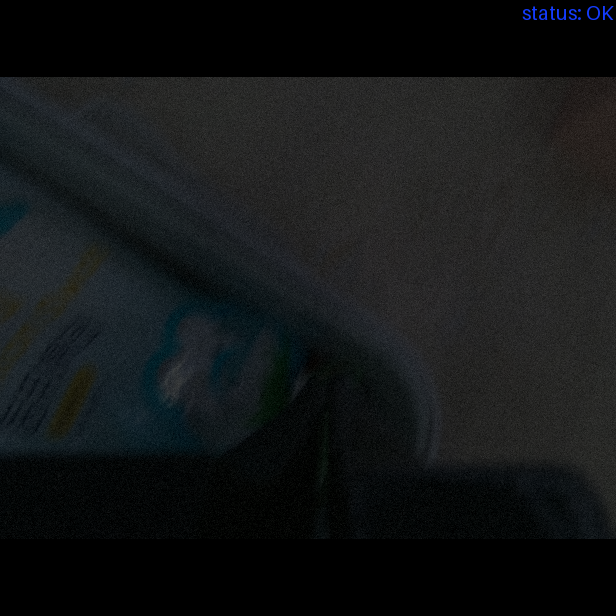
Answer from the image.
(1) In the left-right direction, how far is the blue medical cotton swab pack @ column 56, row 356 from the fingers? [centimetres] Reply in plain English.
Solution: It's 8.7 cm left.
